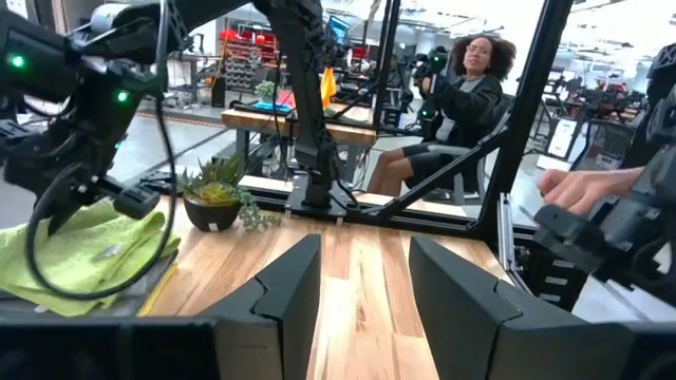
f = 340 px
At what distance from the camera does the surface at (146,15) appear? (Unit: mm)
roughly 359 mm
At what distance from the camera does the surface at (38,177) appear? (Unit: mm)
roughly 326 mm
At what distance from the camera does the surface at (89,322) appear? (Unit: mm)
roughly 35 mm
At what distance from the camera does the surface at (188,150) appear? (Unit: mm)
roughly 3806 mm
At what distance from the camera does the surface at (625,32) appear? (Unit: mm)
roughly 3997 mm
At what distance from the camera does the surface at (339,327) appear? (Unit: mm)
roughly 446 mm
